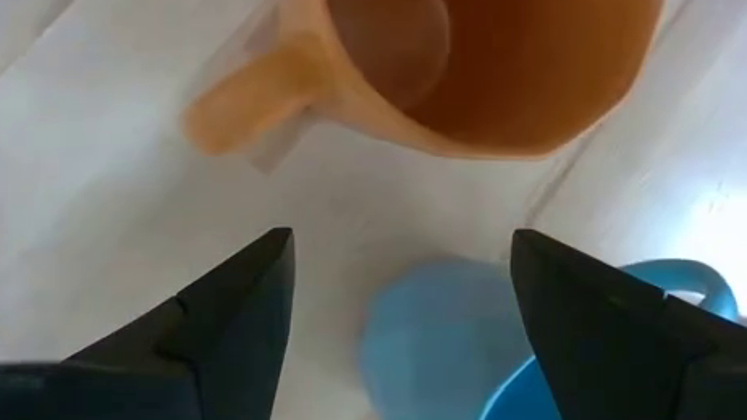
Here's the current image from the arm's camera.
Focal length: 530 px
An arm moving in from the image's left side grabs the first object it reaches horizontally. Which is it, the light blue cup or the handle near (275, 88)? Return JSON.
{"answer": "the handle"}
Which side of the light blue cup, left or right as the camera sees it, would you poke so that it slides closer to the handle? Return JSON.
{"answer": "right"}
